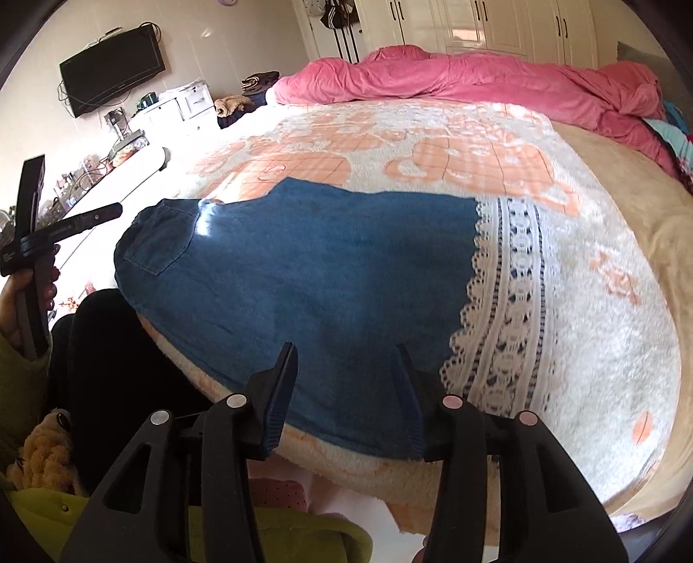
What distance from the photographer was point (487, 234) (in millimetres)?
172

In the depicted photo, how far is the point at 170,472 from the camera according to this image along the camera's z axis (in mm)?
46

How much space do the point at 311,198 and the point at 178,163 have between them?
0.732 metres

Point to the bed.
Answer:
[607,325]

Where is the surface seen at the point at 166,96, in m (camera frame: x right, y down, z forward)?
(-1.142, -1.210, 1.087)

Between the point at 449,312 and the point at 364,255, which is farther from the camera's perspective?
the point at 364,255

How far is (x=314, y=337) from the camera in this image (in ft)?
0.555

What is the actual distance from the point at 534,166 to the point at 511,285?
252 millimetres

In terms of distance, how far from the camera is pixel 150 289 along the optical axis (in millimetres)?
248

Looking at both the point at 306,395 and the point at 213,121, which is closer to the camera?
the point at 306,395

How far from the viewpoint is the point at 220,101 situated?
143.6 cm

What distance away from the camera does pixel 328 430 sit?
13.5cm

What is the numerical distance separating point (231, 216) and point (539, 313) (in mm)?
316

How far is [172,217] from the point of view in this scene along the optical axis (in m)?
0.317

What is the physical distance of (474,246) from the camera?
17.3 centimetres

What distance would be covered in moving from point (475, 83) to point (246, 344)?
876 mm

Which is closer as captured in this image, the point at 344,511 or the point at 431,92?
the point at 344,511

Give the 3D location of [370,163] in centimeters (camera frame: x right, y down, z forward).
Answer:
(3.6, -16.8, 34.2)
